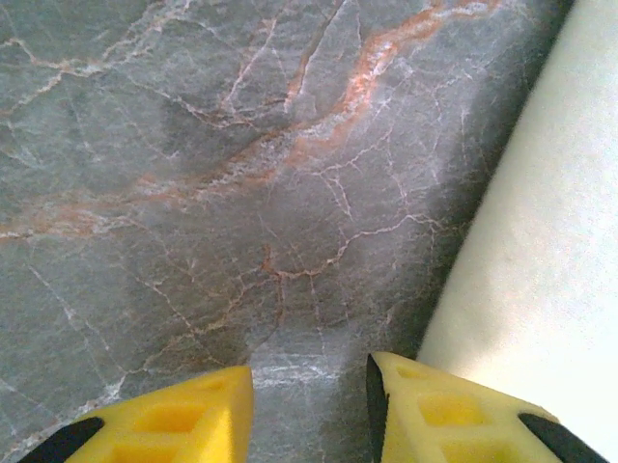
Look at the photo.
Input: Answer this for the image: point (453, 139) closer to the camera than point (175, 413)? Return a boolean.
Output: false
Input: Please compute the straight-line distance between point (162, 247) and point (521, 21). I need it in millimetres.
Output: My estimate is 105 mm.
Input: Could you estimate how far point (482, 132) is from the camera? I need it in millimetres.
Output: 99 mm from the camera.
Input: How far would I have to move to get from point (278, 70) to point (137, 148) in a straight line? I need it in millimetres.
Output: Approximately 36 mm.
